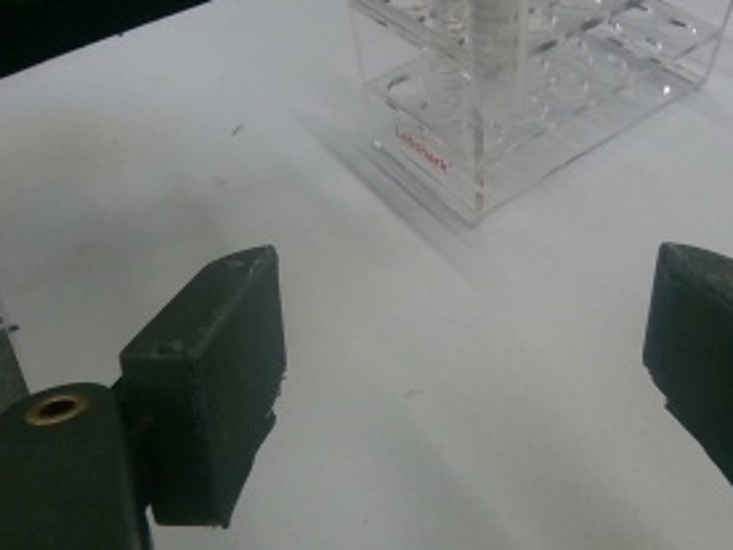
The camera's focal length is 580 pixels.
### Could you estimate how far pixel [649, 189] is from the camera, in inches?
9.5 in

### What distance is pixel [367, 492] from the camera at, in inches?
7.0 in

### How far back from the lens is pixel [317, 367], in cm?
21.0 cm

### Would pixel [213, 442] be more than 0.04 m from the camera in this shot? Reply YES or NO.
YES

